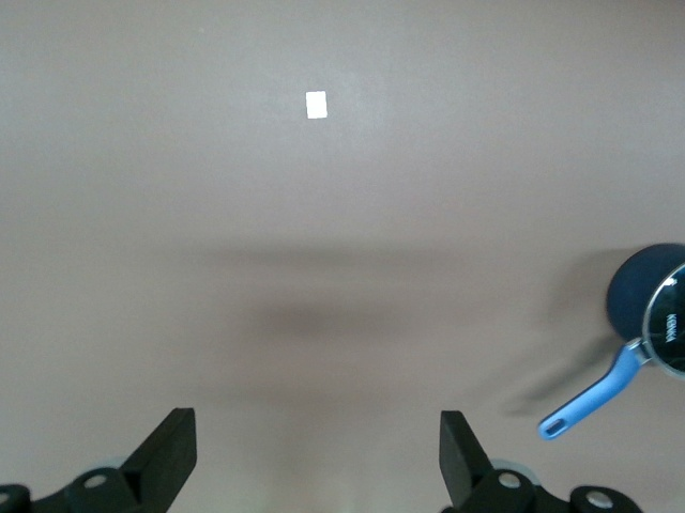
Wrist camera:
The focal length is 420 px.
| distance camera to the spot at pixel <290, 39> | 49.7 centimetres. |
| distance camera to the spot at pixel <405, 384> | 61.0 centimetres. |
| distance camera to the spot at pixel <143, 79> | 50.0 centimetres. |
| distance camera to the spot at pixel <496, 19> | 50.2 centimetres. |
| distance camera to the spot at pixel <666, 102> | 53.3 centimetres. |
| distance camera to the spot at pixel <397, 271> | 57.0 centimetres. |
